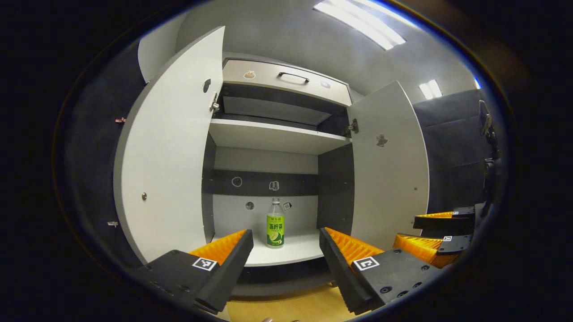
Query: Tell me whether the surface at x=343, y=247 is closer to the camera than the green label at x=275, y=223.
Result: Yep
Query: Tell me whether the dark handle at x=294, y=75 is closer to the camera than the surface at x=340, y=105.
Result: Yep
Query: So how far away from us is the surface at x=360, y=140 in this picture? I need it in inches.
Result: 17.2 inches
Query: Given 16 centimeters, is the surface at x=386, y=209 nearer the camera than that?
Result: Nope
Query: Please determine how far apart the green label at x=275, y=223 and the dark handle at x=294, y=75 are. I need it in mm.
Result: 595 millimeters
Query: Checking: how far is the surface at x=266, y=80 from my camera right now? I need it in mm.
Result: 401 millimeters
